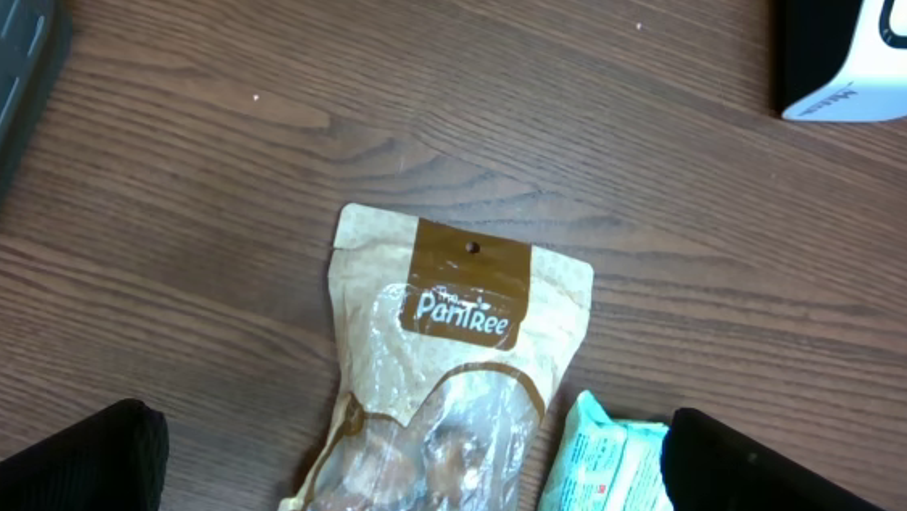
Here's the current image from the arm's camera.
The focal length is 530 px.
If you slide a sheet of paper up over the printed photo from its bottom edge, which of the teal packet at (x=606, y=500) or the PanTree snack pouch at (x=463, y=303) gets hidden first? the teal packet
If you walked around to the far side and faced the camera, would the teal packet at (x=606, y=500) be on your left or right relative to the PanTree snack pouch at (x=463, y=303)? left
